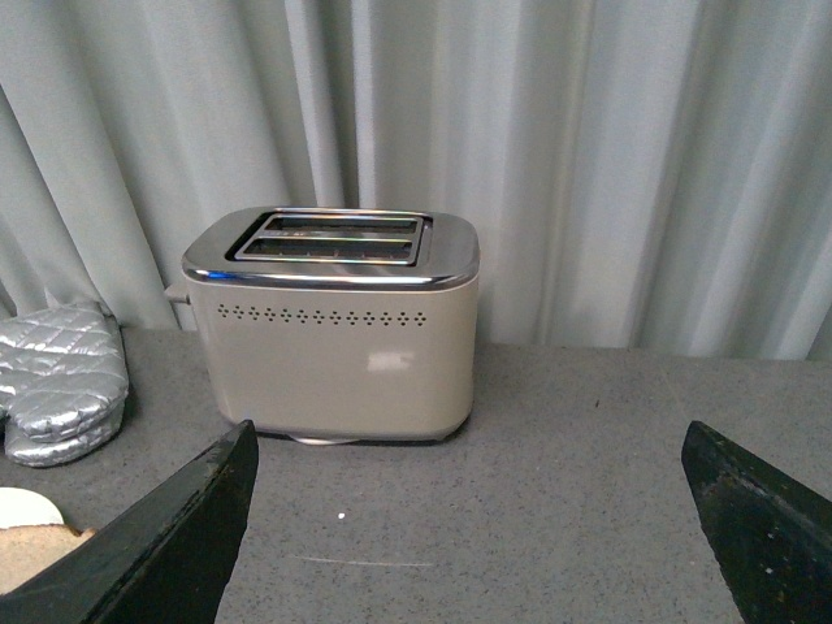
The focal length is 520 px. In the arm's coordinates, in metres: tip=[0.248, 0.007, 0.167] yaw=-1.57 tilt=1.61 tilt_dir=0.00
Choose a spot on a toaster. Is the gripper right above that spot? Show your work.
Toaster: pixel (336, 312)
Spot straight below the gripper: below the image
Error right in the image ≈ -0.077 m
Error up in the image ≈ 0.289 m
Image right, in the arm's axes = (cos(yaw), sin(yaw)) = (cos(-1.57), sin(-1.57)) = (0.001, -1.000)
Image up, in the arm's axes = (-sin(yaw), cos(yaw)) = (1.000, 0.001)
Move = error right * image right + error up * image up = -0.077 * (0.001, -1.000) + 0.289 * (1.000, 0.001) = (0.289, 0.077) m
Goal = tip + move = (0.248, 0.007) + (0.289, 0.077) = (0.537, 0.084) m
Length of the move = sqrt(0.289^2 + 0.077^2) = 0.299 m
Lined up (within 0.02 m)? 0.299 >= 0.02, so no
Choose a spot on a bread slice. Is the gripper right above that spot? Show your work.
Bread slice: pixel (30, 549)
Spot straight below the gripper: below the image
Error right in the image ≈ -0.304 m
Error up in the image ≈ 0.180 m
Image right, in the arm's axes = (cos(yaw), sin(yaw)) = (cos(-1.57), sin(-1.57)) = (0.001, -1.000)
Image up, in the arm's axes = (-sin(yaw), cos(yaw)) = (1.000, 0.001)
Move = error right * image right + error up * image up = -0.304 * (0.001, -1.000) + 0.180 * (1.000, 0.001) = (0.180, 0.304) m
Goal = tip + move = (0.248, 0.007) + (0.180, 0.304) = (0.428, 0.311) m
Length of the move = sqrt(0.180^2 + 0.304^2) = 0.353 m
Lined up (within 0.02 m)? 0.353 >= 0.02, so no
